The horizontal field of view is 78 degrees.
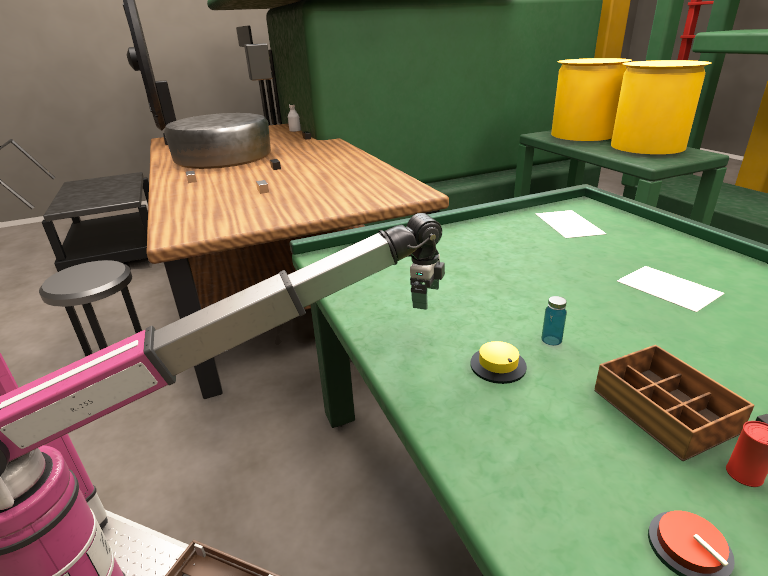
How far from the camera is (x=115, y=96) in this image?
16.372 ft

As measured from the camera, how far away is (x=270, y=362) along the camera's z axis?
271.6cm

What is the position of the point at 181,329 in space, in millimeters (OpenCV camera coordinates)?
(-444, 91, 1047)

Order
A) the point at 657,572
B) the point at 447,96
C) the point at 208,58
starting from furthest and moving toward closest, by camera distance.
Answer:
the point at 208,58, the point at 447,96, the point at 657,572

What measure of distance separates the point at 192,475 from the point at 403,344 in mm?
1278

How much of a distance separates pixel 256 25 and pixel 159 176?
305.9 cm

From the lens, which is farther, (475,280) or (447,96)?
(447,96)

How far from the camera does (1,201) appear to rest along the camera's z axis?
4.990 meters

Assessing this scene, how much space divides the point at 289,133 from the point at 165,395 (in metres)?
2.543

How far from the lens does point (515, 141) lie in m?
4.558

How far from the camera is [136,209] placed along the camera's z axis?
207.08 inches

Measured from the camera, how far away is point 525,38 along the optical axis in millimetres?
4144

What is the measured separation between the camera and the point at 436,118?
4.137 m

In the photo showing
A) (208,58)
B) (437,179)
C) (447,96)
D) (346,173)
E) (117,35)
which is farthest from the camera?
(208,58)

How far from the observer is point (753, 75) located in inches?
229.60

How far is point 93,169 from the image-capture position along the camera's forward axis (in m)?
5.192

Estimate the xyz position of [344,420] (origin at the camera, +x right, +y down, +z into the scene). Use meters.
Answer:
(-0.186, 0.623, 2.247)

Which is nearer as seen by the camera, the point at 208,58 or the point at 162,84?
the point at 162,84

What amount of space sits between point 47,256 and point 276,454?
339.5cm

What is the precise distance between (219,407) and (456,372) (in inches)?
62.69

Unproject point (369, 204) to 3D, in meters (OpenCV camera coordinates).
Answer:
(-0.073, -0.418, 2.391)

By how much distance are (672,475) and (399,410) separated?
56.8cm

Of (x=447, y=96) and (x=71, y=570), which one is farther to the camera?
(x=447, y=96)
